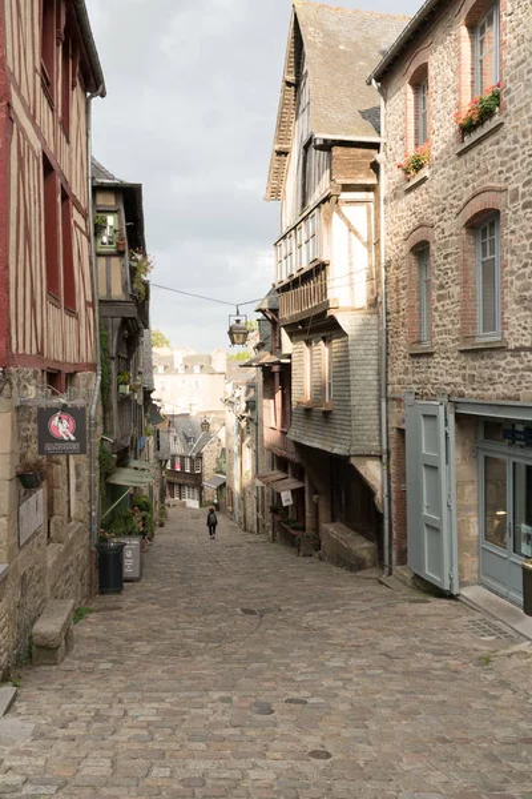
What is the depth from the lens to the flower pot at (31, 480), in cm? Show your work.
Edges: (18, 479), (42, 479)
Actual span across the line of sight ~ 22.6 cm
Span in pixels = 42 - 18 = 24 px
Focal length ~ 750 px
Distance = focal length * actual span / span in pixels = 750 * 22.6 / 24 = 706.2 cm
